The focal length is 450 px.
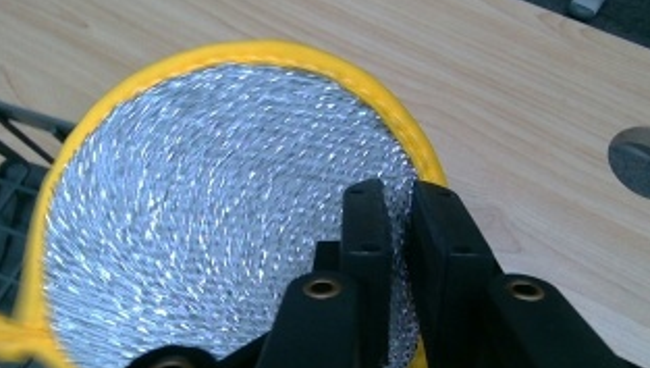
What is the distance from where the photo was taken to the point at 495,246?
0.234 metres

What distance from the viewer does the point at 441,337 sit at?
7.6cm

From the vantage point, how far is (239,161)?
10.7cm

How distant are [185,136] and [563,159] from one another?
0.227 meters

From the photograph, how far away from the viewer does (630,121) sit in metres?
0.262

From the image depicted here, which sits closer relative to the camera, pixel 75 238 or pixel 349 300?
pixel 349 300

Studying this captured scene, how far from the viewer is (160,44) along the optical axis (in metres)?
0.325

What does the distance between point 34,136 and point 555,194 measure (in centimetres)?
31.8

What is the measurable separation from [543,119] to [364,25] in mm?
136

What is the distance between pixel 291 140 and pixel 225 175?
1.7cm

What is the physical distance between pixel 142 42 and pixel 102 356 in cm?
27.7

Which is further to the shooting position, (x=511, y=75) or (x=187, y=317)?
(x=511, y=75)

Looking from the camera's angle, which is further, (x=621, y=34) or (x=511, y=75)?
(x=621, y=34)

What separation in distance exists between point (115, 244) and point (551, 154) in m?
0.238

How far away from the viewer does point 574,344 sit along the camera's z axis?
2.24 inches

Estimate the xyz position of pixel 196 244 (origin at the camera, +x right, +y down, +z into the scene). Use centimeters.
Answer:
(-2.9, 1.4, 10.5)

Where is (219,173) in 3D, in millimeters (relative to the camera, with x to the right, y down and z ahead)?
(-24, -2, 107)

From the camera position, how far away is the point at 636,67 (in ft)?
0.920

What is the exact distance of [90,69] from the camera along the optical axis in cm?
32.1

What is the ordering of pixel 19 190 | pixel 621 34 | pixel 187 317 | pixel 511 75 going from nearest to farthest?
pixel 187 317, pixel 19 190, pixel 511 75, pixel 621 34

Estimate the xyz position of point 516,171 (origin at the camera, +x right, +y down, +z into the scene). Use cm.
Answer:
(11.1, -0.7, 25.4)

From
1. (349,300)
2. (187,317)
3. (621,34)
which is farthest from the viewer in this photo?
(621,34)

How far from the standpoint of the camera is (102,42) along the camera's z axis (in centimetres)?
33.1
